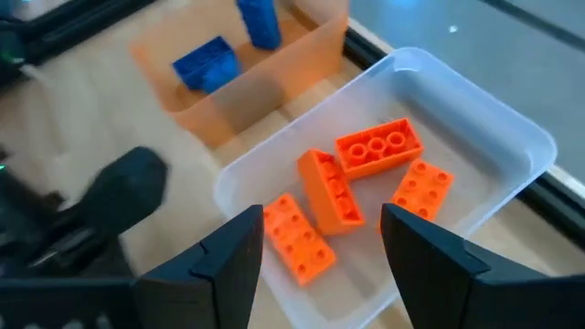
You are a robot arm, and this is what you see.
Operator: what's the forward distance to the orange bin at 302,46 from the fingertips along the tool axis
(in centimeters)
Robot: 18 cm
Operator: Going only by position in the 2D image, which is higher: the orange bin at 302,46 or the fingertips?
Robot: the orange bin at 302,46
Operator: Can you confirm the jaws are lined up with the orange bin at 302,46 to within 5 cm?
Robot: no
